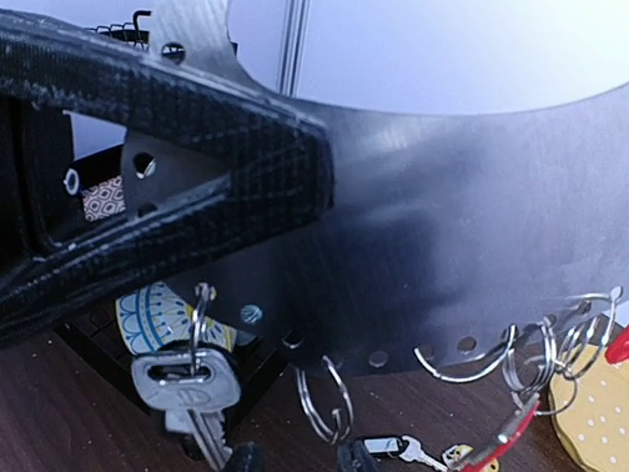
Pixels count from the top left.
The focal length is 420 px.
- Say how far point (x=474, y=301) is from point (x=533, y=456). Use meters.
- 0.381 m
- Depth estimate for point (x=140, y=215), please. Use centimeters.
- 7.2 cm
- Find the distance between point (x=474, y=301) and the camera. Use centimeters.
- 8.0 cm
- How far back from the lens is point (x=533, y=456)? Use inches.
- 13.5 in
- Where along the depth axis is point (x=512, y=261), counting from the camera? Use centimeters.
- 7.7 cm
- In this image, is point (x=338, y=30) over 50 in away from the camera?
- no
